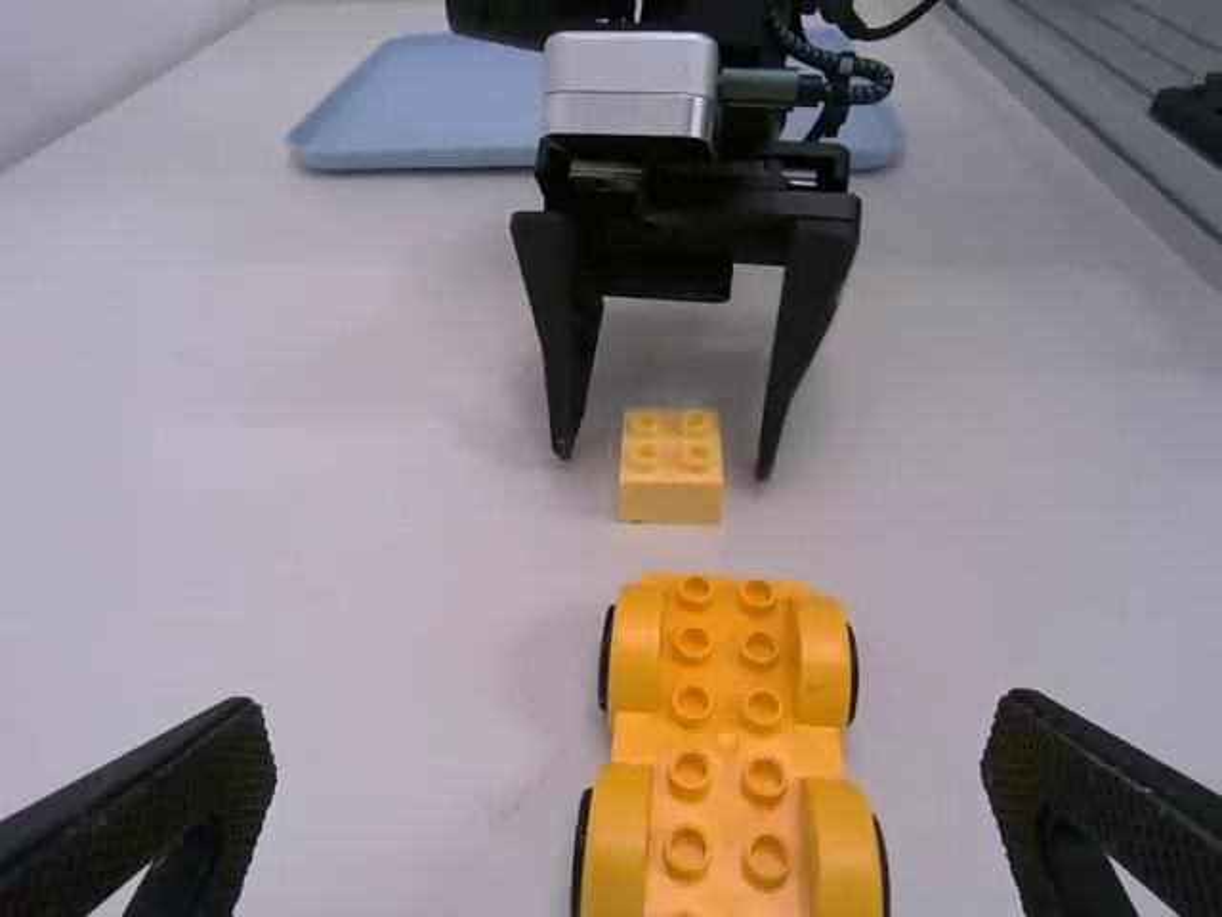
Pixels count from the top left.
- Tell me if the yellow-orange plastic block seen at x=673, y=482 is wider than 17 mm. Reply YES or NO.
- YES
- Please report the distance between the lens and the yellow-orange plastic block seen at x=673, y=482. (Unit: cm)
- 23.1 cm
